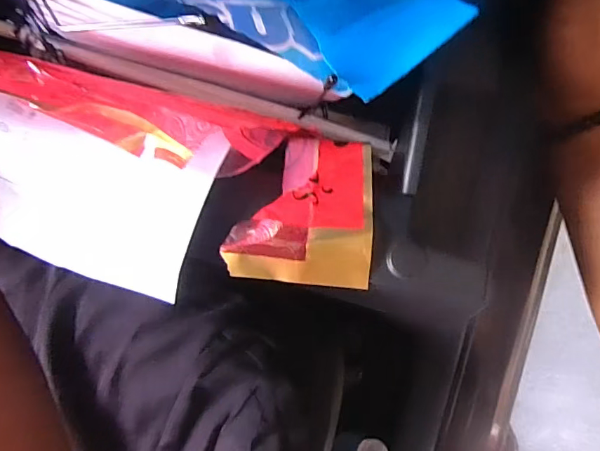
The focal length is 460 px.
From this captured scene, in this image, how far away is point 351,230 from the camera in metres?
0.193

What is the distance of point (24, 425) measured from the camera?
0.775 feet

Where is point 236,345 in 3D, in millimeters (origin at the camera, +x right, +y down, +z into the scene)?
(-45, 86, 328)

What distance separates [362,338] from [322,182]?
404 millimetres

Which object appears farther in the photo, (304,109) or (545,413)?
(545,413)

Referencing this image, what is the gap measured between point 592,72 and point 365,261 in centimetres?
16.5

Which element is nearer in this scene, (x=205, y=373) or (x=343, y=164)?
(x=343, y=164)

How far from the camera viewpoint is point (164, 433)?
0.361 meters

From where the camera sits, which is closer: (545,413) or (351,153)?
(351,153)

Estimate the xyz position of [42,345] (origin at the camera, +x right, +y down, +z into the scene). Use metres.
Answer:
(-0.195, 0.091, 0.352)

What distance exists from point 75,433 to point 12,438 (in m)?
0.156

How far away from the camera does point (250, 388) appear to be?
1.090 ft

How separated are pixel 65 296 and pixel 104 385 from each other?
75 mm

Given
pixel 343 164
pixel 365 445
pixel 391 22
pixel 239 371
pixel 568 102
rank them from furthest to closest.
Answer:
1. pixel 365 445
2. pixel 239 371
3. pixel 568 102
4. pixel 343 164
5. pixel 391 22

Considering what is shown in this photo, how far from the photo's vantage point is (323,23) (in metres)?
0.179

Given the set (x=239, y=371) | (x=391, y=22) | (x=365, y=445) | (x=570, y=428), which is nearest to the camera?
(x=391, y=22)

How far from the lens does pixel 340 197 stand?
8.03 inches

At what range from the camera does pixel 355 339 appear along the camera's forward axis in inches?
22.26

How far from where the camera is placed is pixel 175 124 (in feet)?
0.592

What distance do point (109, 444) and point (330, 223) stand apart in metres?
0.302

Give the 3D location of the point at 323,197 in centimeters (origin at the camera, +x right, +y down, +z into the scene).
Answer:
(1.1, -1.3, 20.5)

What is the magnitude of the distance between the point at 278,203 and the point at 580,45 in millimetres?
179

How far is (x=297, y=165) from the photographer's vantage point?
8.52 inches
